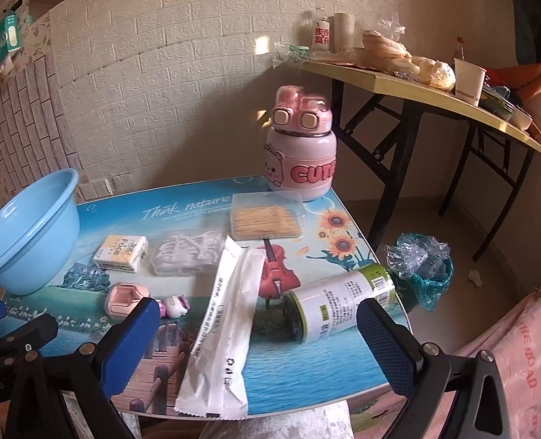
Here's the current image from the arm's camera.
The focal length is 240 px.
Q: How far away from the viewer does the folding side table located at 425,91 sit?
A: Approximately 25.2 cm.
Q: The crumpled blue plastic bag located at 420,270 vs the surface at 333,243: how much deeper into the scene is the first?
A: About 34.5 cm further away.
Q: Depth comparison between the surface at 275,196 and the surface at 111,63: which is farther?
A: Probably the surface at 111,63.
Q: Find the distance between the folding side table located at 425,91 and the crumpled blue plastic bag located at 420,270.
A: Best guess: 56.8 cm.
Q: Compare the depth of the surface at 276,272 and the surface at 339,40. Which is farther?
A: The more distant is the surface at 339,40.
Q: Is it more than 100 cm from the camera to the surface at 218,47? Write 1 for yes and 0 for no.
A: 0
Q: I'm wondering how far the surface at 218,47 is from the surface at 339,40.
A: The distance is about 41.2 cm.
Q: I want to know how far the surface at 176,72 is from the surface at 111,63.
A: It's about 26.4 cm.
